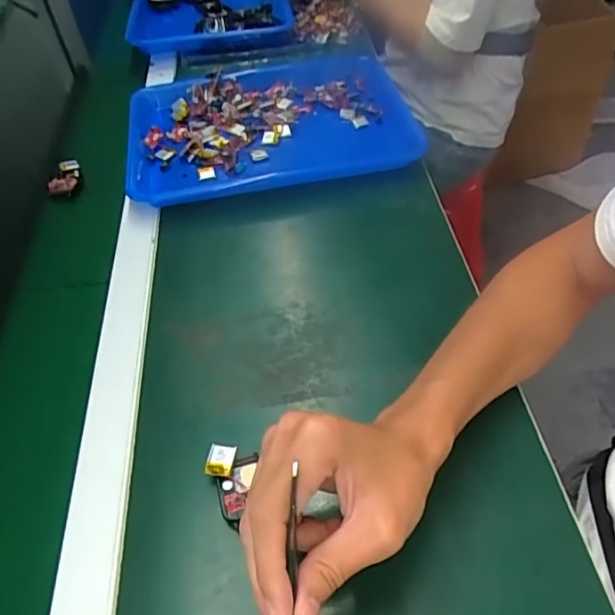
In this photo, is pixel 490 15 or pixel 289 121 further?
pixel 490 15

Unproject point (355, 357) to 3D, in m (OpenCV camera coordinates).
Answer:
(0.040, 0.042, 0.454)

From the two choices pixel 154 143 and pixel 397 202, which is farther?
pixel 154 143

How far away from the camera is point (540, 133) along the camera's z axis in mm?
1415

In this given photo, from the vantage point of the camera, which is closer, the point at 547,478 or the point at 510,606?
the point at 510,606

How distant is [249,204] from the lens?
59.5 cm

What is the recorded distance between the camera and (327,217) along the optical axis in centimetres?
57.4

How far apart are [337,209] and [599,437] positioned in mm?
945

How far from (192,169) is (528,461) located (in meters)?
0.464

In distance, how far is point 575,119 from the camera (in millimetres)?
1495

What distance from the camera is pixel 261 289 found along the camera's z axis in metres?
0.505

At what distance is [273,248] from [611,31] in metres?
1.273

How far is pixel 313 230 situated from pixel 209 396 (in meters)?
0.216

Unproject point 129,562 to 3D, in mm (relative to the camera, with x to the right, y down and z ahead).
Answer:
(-117, 168, 357)

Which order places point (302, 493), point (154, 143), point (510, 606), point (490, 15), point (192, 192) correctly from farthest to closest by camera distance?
point (490, 15), point (154, 143), point (192, 192), point (510, 606), point (302, 493)

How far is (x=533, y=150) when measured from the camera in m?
1.459

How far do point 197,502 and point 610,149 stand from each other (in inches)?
70.58

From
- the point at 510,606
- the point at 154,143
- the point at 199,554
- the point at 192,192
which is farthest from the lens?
the point at 154,143

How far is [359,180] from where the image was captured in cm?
60.1

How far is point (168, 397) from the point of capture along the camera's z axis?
1.422ft

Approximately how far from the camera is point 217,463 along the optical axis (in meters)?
0.379

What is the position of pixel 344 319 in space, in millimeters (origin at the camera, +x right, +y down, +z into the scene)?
(33, 11, 487)

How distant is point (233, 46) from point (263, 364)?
57.1 centimetres
